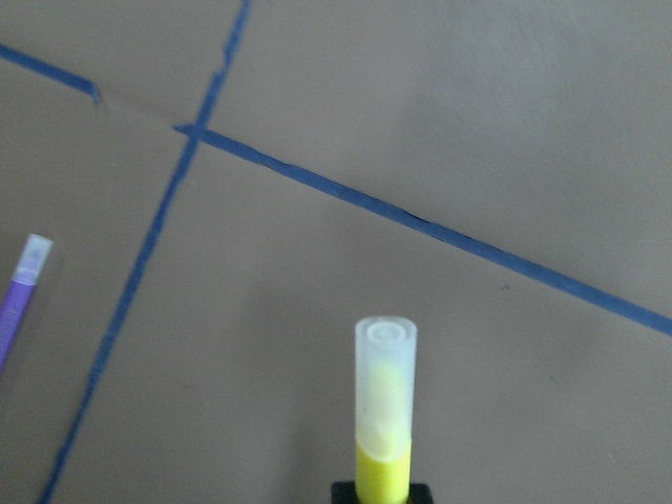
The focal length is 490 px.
Tell me how far into the scene the surface at (394, 347) sits, measured from the camera. 13.4 cm
How far is the surface at (205, 134) from me, looking through this camera? 35.5 cm
How far from the camera would you say the surface at (404, 124) is? 33.6 cm
